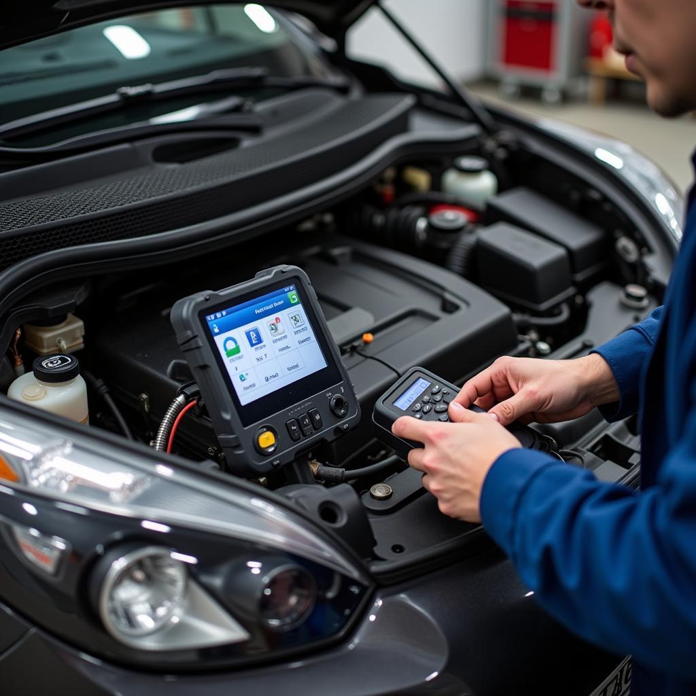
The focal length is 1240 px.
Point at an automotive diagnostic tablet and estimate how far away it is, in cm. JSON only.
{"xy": [265, 368], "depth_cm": 131.5}
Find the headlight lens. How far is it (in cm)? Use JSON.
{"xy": [143, 592], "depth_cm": 114.5}
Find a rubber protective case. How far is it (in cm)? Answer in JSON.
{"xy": [221, 391], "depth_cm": 127.2}
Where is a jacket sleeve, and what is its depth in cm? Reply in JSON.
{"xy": [629, 363], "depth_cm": 133.9}
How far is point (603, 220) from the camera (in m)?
1.923
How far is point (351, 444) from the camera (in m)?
1.420
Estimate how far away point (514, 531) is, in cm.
108.9
